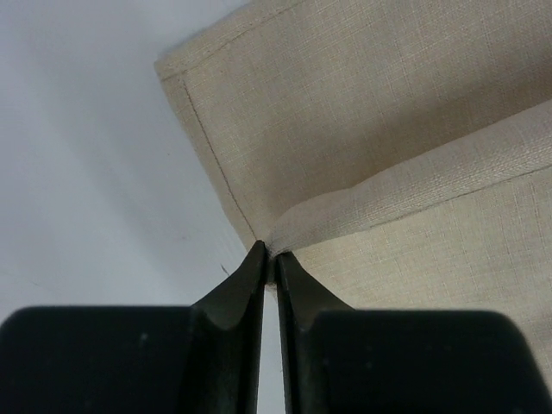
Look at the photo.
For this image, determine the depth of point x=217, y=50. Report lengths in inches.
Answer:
6 in.
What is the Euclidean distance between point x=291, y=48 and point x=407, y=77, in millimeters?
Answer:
53 mm.
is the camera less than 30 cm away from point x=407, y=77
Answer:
Yes.
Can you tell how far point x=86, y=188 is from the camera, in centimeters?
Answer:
20 cm.
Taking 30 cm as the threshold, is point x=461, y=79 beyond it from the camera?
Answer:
No.
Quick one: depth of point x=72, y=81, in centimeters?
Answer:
18 cm.
